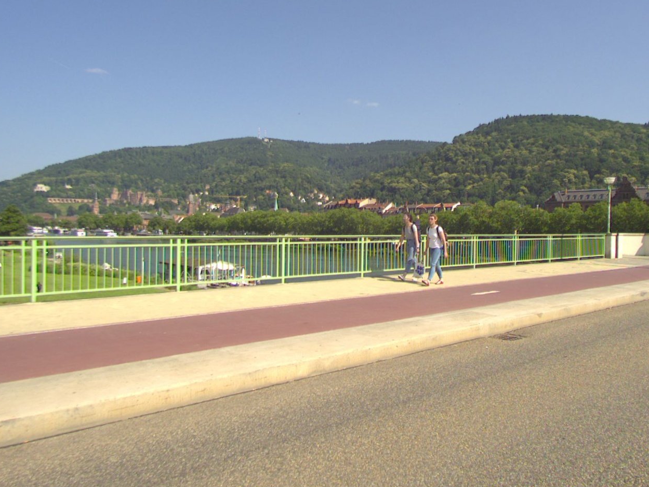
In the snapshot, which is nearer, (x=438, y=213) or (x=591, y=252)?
(x=438, y=213)

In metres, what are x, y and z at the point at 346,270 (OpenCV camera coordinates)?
(0.55, 0.63, 12.80)

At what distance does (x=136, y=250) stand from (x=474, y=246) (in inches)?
414

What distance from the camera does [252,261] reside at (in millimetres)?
11000

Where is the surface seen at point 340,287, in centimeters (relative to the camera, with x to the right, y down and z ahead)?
(34, 89, 1077)

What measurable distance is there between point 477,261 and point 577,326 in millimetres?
8190

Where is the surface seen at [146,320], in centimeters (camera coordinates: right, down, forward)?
(-242, 101, 710)

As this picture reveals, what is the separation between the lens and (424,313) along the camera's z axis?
803 centimetres

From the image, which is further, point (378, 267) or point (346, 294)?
point (378, 267)

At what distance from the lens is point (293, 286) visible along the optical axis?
1090cm

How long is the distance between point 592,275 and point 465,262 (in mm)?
3542

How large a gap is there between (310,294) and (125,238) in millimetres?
3506

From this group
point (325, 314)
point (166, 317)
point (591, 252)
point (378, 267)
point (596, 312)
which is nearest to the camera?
point (166, 317)

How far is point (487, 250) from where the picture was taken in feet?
54.4

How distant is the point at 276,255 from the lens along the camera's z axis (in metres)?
11.4

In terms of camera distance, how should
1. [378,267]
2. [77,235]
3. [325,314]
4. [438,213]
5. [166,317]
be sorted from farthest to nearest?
[378,267] > [438,213] > [77,235] > [325,314] > [166,317]

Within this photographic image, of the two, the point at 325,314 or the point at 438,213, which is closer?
the point at 325,314

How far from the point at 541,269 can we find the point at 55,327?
1354 centimetres

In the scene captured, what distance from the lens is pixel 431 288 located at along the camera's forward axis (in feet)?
35.8

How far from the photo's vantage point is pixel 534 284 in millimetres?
11906

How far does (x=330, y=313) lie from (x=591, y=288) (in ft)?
22.0

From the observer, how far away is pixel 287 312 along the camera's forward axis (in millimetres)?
7925

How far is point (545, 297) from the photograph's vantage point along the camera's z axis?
10.0 metres
